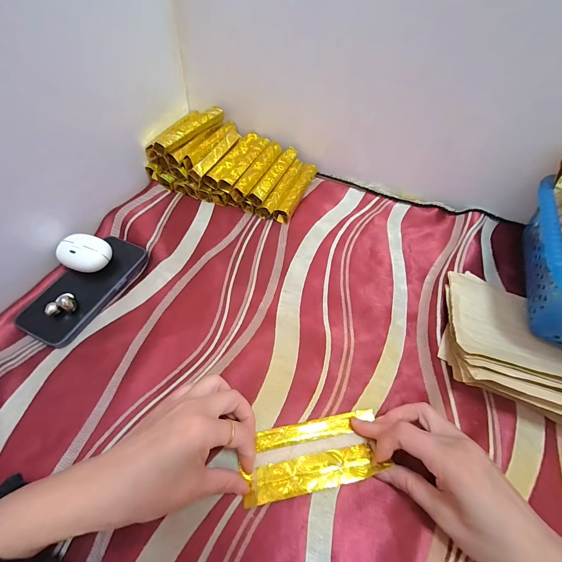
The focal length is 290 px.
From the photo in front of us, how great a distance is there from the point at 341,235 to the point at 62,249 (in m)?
0.355

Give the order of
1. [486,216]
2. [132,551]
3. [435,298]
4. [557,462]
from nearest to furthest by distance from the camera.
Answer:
1. [132,551]
2. [557,462]
3. [435,298]
4. [486,216]

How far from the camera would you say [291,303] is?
0.347m

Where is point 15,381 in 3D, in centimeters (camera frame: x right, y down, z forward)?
(-25.9, 9.8, 28.1)

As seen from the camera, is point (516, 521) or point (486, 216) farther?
point (486, 216)

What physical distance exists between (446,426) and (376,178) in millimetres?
385

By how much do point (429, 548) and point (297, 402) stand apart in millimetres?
141

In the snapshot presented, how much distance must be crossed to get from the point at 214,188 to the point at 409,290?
31.4cm

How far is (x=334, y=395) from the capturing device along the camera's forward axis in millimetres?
286

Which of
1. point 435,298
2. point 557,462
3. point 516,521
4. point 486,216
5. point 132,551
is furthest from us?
point 486,216

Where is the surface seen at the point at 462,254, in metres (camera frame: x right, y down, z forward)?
(0.243, -0.035, 0.386)

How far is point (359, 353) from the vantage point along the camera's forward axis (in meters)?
0.313

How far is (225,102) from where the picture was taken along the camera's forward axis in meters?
0.483

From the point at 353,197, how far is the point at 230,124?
0.797ft

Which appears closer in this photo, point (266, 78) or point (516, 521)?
point (516, 521)

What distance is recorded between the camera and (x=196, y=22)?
41.5 centimetres

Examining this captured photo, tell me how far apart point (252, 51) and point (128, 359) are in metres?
0.491

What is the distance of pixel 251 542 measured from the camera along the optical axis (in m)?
0.220

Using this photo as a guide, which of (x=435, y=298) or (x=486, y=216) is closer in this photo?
(x=435, y=298)

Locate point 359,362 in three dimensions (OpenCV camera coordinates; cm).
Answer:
(8.4, 8.7, 30.8)

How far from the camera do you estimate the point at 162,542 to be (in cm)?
21.8

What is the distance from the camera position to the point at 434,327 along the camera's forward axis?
1.059 ft

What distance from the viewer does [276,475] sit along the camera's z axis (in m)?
0.244
